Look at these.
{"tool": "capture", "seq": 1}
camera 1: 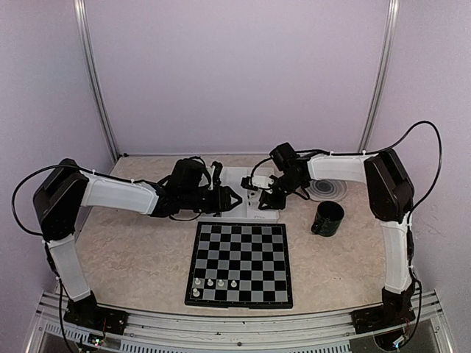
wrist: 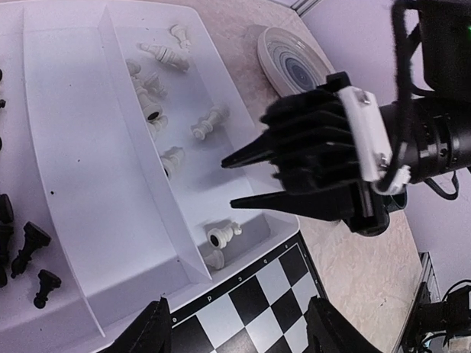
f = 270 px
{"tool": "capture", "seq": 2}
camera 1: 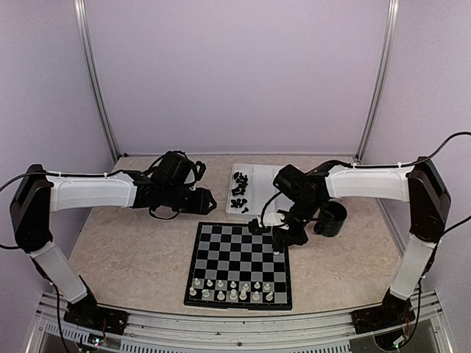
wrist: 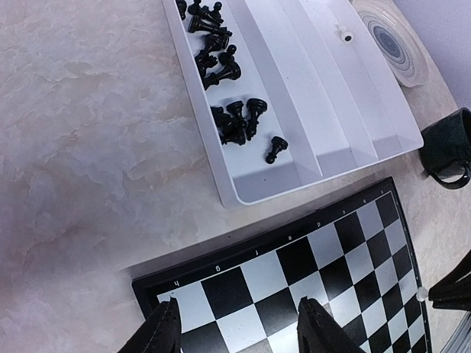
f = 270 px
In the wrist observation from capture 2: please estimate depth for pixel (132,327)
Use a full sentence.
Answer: Pixel (132,327) sits 17.0 centimeters from the camera.
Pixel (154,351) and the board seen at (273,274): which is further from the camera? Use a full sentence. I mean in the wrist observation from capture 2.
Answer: Of pixel (154,351) and the board seen at (273,274), the one farther from the camera is the board seen at (273,274).
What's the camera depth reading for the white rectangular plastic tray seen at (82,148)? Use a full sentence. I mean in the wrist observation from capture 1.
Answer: The photo places the white rectangular plastic tray seen at (82,148) at a depth of 17.8 centimeters.
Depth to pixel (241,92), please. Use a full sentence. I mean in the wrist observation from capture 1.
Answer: The depth of pixel (241,92) is 31.4 centimeters.
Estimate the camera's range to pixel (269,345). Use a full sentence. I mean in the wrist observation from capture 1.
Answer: Pixel (269,345) lies at roughly 19.4 centimeters from the camera.
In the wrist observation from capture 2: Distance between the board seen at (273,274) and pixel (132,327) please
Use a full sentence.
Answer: The straight-line distance between the board seen at (273,274) and pixel (132,327) is 11.6 centimeters.
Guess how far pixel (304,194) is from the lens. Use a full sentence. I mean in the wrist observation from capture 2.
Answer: The distance between the lens and pixel (304,194) is 24.4 centimeters.
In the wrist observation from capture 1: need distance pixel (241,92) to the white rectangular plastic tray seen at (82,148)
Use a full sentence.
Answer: A straight line from pixel (241,92) to the white rectangular plastic tray seen at (82,148) would be 19.9 centimeters long.
